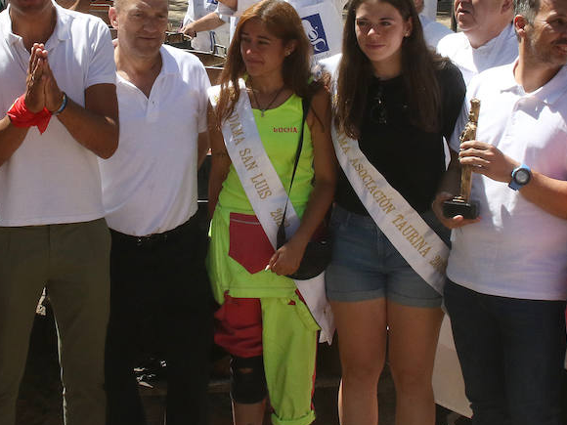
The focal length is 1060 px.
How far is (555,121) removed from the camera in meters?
3.34

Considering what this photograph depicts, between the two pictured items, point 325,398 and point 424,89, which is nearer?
point 424,89

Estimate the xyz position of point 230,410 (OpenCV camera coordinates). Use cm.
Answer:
(-25, 90, 487)

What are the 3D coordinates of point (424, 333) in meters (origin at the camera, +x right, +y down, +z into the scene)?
(0.48, 0.41, 3.67)

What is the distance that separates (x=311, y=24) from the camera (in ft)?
19.1

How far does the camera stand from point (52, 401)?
4.78m

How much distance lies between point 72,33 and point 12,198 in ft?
1.97

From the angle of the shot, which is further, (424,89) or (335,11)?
(335,11)

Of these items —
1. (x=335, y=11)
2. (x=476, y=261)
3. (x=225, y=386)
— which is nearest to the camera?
(x=476, y=261)

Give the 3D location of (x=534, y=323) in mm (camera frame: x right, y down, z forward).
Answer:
(770, 342, 3364)

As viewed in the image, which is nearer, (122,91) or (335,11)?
(122,91)

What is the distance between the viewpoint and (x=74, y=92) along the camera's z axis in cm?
352

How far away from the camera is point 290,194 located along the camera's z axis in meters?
3.74

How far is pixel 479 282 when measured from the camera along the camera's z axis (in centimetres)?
342

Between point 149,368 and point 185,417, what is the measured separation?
0.96 m

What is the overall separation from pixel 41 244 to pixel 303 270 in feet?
2.94

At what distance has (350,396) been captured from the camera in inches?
148

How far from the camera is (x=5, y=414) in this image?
3.63 m

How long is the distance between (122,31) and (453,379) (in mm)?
1829

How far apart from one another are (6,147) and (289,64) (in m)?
1.04

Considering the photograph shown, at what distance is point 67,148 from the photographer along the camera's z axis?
3.51 m

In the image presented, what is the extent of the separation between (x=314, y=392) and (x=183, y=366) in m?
1.35

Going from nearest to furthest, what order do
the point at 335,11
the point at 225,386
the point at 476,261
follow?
the point at 476,261 < the point at 225,386 < the point at 335,11
